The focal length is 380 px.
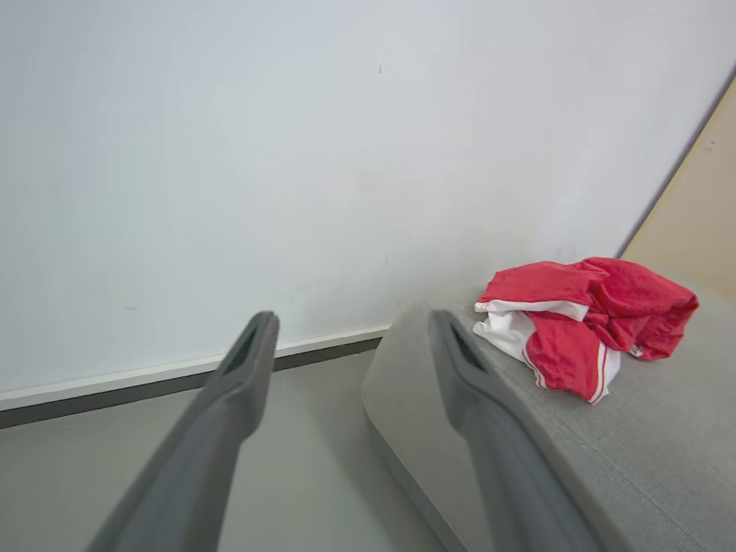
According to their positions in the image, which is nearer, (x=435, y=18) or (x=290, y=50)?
(x=290, y=50)

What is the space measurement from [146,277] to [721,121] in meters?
1.54

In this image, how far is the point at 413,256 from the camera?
85.8cm

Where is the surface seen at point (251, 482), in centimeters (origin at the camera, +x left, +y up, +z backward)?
(18.4, -33.0, -56.6)

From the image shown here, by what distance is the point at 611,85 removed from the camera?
904 mm

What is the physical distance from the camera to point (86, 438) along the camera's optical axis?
536mm

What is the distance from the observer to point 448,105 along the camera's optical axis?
0.68 metres

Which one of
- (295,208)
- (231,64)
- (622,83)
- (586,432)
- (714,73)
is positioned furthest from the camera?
(714,73)

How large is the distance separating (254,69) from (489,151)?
52.0 centimetres

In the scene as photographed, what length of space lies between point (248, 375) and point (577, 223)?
4.386 ft

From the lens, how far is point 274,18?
1.504 ft

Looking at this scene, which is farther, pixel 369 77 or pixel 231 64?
pixel 369 77

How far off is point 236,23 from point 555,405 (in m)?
0.58

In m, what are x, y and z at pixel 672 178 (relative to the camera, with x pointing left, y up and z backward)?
(-1.034, 0.332, -1.306)

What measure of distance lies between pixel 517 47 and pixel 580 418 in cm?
64.2

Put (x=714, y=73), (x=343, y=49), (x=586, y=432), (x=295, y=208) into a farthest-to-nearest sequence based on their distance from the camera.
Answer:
(x=714, y=73)
(x=295, y=208)
(x=343, y=49)
(x=586, y=432)

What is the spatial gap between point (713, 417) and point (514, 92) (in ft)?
2.05

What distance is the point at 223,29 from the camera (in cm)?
43.3

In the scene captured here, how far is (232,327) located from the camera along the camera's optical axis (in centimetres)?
66.8

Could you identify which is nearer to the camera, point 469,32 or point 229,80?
point 229,80

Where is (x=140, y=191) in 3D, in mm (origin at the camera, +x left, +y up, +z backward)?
(293, 110, -466)

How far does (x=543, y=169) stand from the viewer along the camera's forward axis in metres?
0.95

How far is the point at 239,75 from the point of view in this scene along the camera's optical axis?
1.536 feet
